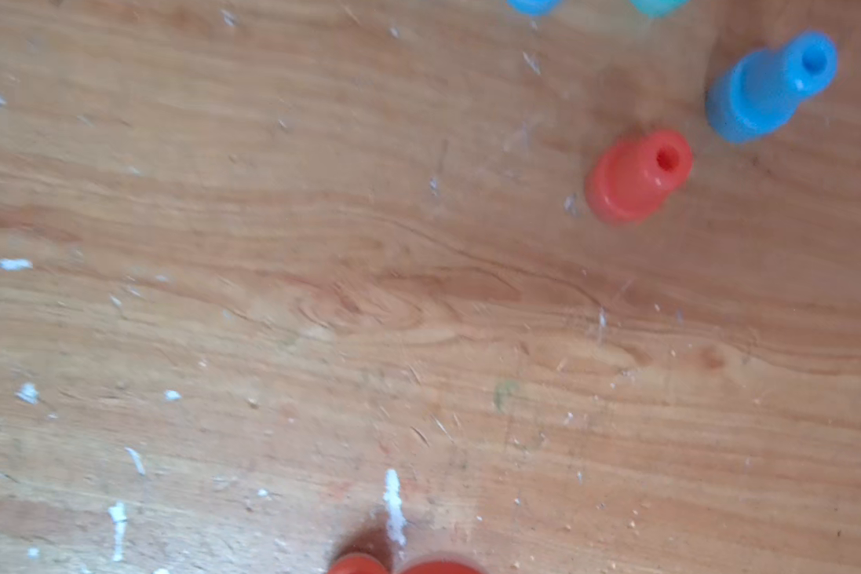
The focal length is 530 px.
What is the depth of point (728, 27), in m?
0.20
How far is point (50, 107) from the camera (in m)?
0.18
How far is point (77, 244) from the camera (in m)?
0.19
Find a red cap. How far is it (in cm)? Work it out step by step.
Location: (640, 170)
Opposite edges: (596, 214), (680, 133)
Size in pixels = sqrt((680 - 596)**2 + (214 - 133)**2) = 117 px
Actual size ~ 3.6 cm
Distance = focal length * actual size / size in pixels = 530 * 3.6 / 117 = 16.3 cm
